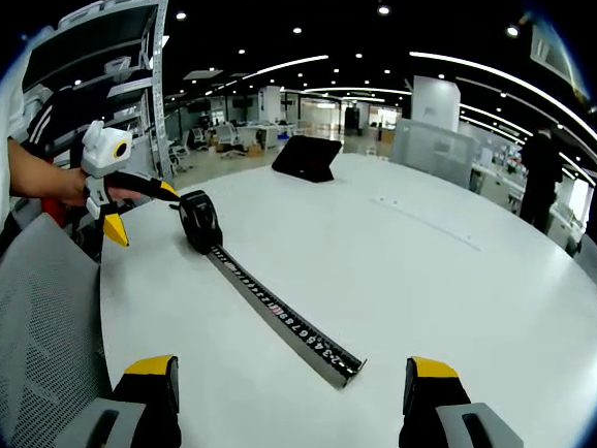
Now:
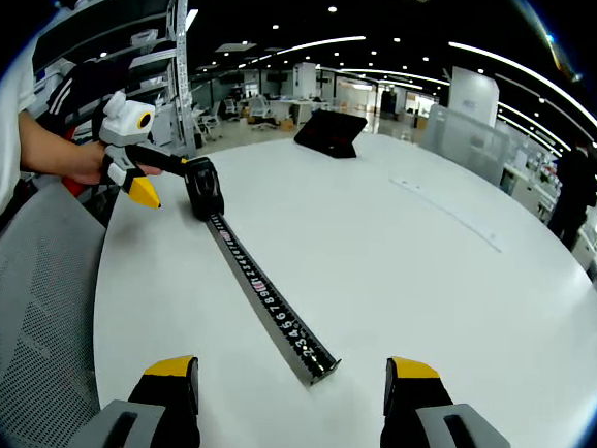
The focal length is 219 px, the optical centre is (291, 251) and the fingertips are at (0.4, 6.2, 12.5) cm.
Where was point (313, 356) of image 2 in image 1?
[340, 362]
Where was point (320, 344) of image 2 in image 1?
[345, 351]
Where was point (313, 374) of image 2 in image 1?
[345, 376]
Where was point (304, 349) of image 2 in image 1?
[331, 358]
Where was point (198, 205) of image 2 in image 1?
[199, 239]
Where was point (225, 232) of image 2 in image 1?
[230, 263]
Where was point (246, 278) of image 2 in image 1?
[263, 304]
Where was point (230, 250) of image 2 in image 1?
[240, 279]
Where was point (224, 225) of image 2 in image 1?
[227, 256]
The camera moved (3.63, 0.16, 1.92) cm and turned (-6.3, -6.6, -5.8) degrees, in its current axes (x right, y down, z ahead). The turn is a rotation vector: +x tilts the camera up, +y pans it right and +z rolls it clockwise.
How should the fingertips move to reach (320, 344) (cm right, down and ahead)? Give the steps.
In image 1: (345, 351)
Lens distortion: small
Without the rotation = (345, 351) rotated by (6.3, 6.6, 5.8) degrees = (360, 332)
Disparity in x = 360 - 320 = 40 px
Pixels from centre = 360 - 291 = 69 px
Depth = (focal length * move right - pixels from centre * move ahead) / disparity = (219 * 3.63 - 69 * 1.92) / 40 = (794.97 - 132.48) / 40 = 662.49 / 40 = 16.6 cm
Right of the camera ~ 2.3 cm
Down from the camera ~ 7.6 cm
Offset = (right, down, depth) - fingertips = (2.3, 7.6, 16.6) - (0.4, 6.2, 12.5) = (1.9, 1.4, 4.1) cm
Would closing now pinch that exact spot? no
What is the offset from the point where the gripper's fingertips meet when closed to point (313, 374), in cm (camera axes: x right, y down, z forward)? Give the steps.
In image 1: (345, 376)
Lens distortion: too large to triangulate
Estimated depth ~ 14.0 cm
Right of the camera ~ 1.6 cm
Down from the camera ~ 8.9 cm
Offset = (right, down, depth) - fingertips = (1.6, 8.9, 14.0) - (0.4, 6.2, 12.5) = (1.2, 2.7, 1.5) cm
Would closing now pinch that exact spot? no
